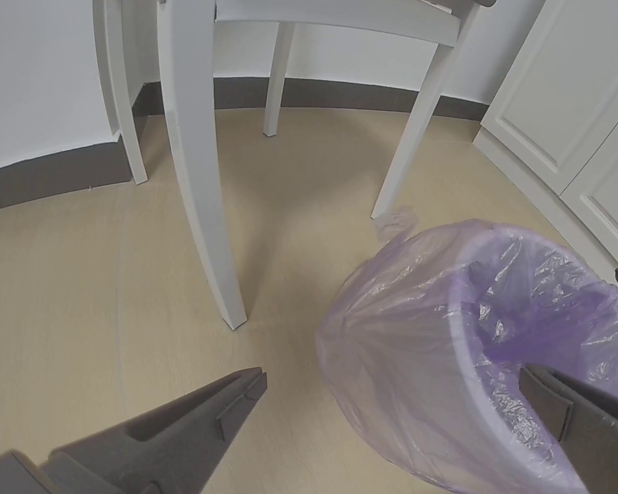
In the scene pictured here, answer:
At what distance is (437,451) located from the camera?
132mm

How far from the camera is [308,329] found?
393mm

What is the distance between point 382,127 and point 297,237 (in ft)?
1.786

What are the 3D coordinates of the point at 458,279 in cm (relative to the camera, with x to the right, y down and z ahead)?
(10.1, 2.4, 17.0)

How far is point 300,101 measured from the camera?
0.799m

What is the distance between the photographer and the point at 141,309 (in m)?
0.383

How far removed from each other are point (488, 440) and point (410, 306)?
94mm

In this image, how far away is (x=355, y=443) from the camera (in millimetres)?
299

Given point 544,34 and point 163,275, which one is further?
point 544,34

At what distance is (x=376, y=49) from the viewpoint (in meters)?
0.718

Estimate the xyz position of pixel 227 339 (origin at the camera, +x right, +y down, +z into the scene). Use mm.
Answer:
(-113, 124, 374)

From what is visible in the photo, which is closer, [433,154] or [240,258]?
[240,258]

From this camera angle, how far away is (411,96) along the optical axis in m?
0.882

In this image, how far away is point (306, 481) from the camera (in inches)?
10.63

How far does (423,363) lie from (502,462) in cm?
7.4

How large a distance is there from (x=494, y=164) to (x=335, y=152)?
1.941 feet

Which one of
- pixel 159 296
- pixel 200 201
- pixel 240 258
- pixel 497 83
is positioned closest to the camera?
pixel 200 201

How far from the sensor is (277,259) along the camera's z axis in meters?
0.464

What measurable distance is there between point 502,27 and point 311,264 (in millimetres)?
1117

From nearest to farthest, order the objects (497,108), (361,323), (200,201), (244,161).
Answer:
(361,323)
(200,201)
(244,161)
(497,108)

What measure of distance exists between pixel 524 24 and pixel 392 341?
130.8 centimetres

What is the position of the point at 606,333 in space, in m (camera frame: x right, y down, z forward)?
(0.281, 0.093, 0.162)

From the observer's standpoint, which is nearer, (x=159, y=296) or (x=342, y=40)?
(x=159, y=296)
